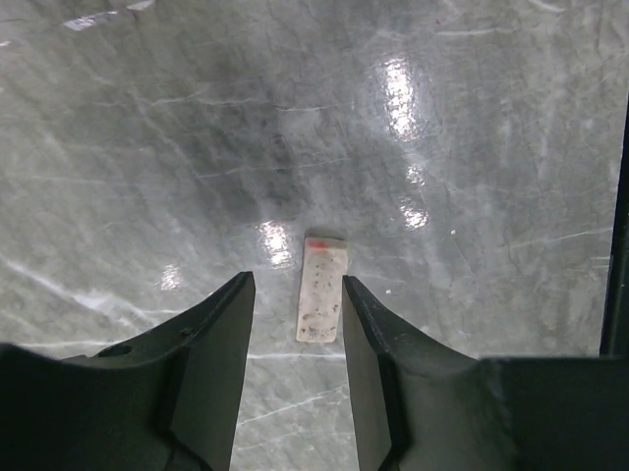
Question: how about the surface at (324, 254), is it farther than 10 centimetres from the camera
Reply YES or NO.
Answer: YES

Question: I want to know how far the surface at (404, 310) is from the camera. Say it as you would aloud.
Answer: twenty-one centimetres

Question: depth check: the surface at (389, 404) vs the surface at (203, 121), which is farther
Answer: the surface at (203, 121)

Question: Please verify whether the lens is less than 29 centimetres from the surface at (612, 247). Reply YES or NO.
Answer: YES

